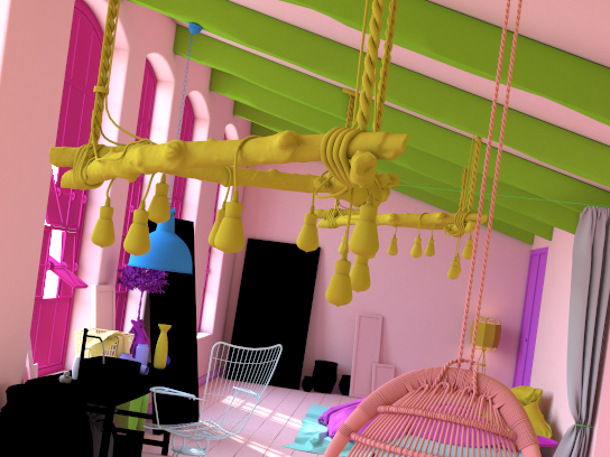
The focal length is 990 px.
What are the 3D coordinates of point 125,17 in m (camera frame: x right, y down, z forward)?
(-1.50, -1.76, 8.27)

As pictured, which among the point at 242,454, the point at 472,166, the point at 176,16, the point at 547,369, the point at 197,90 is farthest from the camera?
the point at 547,369

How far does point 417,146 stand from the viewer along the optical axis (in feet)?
32.1

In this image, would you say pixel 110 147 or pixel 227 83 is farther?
pixel 227 83

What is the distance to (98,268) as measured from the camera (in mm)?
8464

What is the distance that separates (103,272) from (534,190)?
13.6ft

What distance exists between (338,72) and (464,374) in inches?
192

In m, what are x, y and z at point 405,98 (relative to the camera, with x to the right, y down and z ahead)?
(0.77, -1.01, 7.78)

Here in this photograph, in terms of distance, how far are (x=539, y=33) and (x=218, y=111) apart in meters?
7.63

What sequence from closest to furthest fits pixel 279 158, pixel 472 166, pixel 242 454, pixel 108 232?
pixel 279 158 < pixel 108 232 < pixel 472 166 < pixel 242 454

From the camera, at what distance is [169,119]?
10.3 meters

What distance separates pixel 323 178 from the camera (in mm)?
3737

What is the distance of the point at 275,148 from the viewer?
3259 mm

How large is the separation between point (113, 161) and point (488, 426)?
1.77 m

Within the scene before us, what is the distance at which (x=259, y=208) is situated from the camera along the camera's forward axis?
15629mm

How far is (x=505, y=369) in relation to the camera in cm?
1519

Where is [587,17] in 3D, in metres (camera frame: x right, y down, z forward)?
(1.38, -1.03, 4.98)

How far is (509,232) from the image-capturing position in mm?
15153

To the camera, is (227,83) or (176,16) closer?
(176,16)

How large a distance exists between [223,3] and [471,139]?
3.03 meters

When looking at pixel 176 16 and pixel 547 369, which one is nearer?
pixel 176 16

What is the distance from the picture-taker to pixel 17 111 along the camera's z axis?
623 centimetres

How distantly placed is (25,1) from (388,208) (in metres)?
9.85
